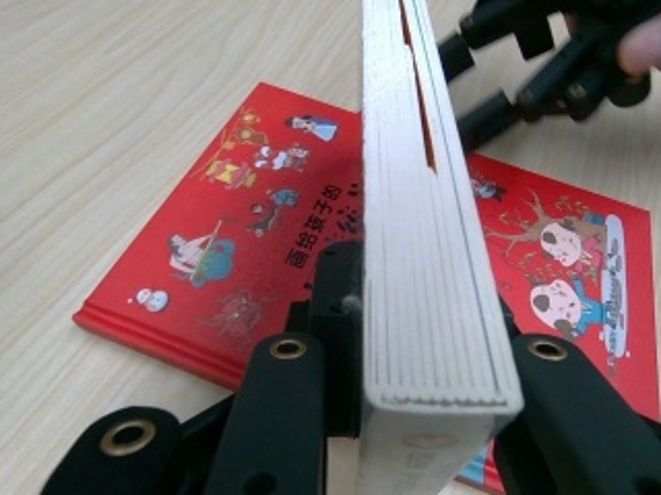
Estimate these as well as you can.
Q1. Tell me which of the spot at 577,151 and the spot at 397,221 is more distant from the lens.
A1. spot at 577,151

Q2. the spot at 383,250 or the spot at 294,77 nearer to camera
A2. spot at 383,250

Q3. If you measured straight from the spot at 226,444 to the spot at 577,151 with a ruler, what would you get in m? No need to be exact. Number only.
A3. 0.30

Q4. What's the camera's distance to the spot at 226,444 in m? No need to be exact. Number only.
A4. 0.06

Q5. Please tell me the depth of the spot at 329,310 as seen from the camera. Use m. No need to be exact. Number only.
A5. 0.08

Q6. What's the range from the camera to the spot at 604,112 in m? No need to be exact. Number only.
A6. 0.31

